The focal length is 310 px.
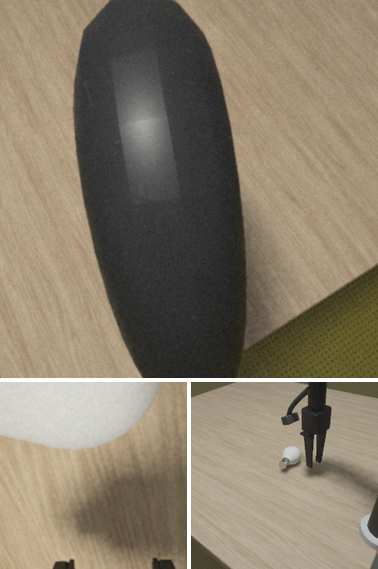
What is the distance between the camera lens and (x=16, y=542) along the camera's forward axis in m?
0.165

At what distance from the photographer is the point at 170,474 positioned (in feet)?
0.476

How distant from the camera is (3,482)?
149mm

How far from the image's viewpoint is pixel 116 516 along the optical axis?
6.18 inches

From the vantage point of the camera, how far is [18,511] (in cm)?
15.6
